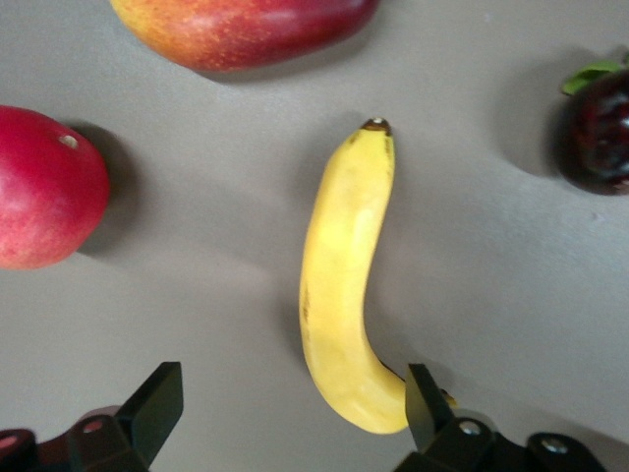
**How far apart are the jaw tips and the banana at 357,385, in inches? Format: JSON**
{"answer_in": 2.3}

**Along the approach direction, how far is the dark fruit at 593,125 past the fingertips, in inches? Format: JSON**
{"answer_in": 0.4}

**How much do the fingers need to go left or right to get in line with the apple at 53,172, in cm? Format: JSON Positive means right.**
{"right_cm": -10.7}

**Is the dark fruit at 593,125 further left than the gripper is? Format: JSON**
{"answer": false}

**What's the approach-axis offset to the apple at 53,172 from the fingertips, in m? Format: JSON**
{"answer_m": 0.012}

